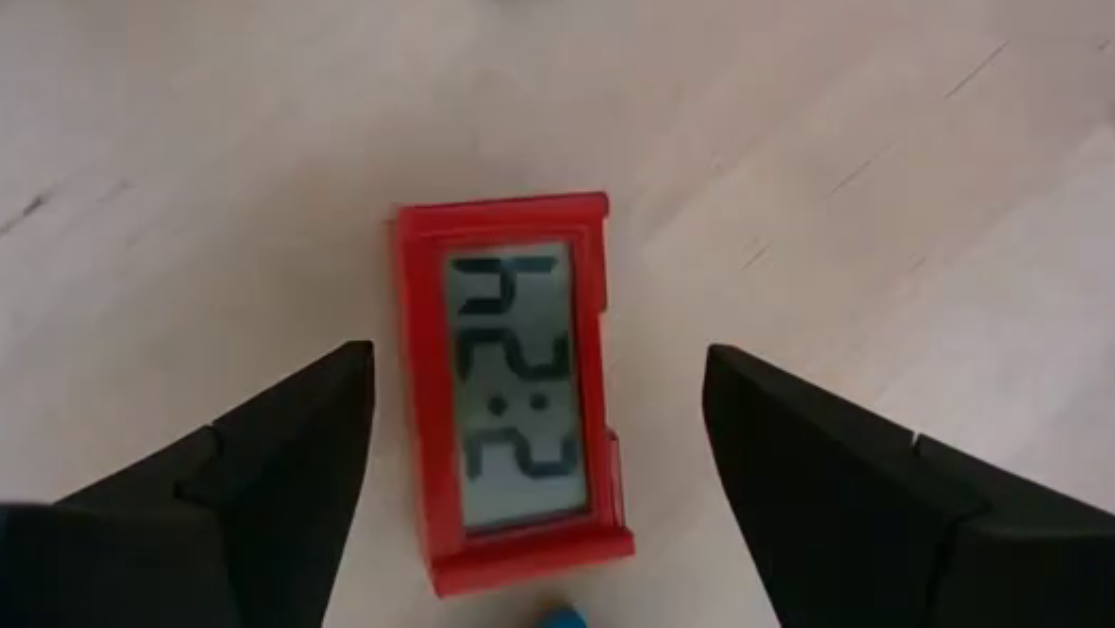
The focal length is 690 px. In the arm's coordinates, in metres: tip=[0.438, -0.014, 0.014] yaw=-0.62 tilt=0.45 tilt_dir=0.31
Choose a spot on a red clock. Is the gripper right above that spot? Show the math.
Red clock: at (516, 390)
Going straight down, the gripper lands at: (523, 366)
Gap right in the picture ~ -0.001 m
Gap up in the picture ~ -0.004 m
Picture right, in the arm's axes = (cos(yaw), sin(yaw)) = (cos(-0.62), sin(-0.62)) = (0.814, -0.581)
Picture up, in the arm's axes = (-sin(yaw), cos(yaw)) = (0.581, 0.814)
Move = gap right * picture right + gap up * picture up = -0.001 * (0.814, -0.581) + (-0.004) * (0.581, 0.814) = (-0.003, -0.003) m
Goal = tip + move = (0.438, -0.014) + (-0.003, -0.003) = (0.435, -0.017) m
Distance to move = sqrt((-0.003)**2 + (-0.003)**2) = 0.004 m
Lined up (within 0.02 m)? 0.004 < 0.02, so yes
